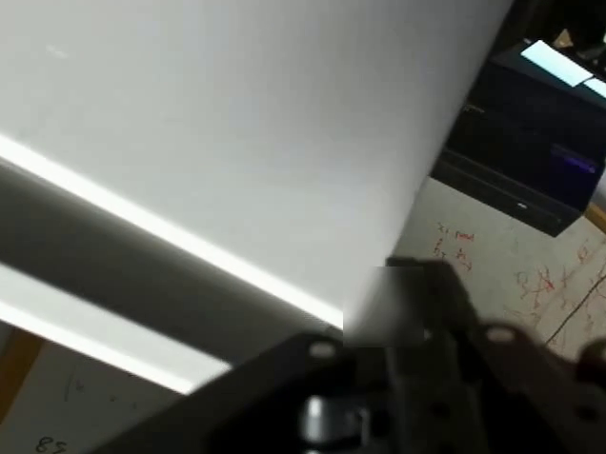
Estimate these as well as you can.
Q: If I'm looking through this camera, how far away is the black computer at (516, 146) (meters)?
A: 0.849 m
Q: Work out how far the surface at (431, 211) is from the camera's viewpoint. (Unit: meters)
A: 1.666 m
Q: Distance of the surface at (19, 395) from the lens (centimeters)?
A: 118.5 cm
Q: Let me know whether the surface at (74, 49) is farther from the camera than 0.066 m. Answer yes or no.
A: yes
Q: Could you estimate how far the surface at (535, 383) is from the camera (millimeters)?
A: 110 mm
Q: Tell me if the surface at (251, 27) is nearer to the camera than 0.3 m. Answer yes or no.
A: yes
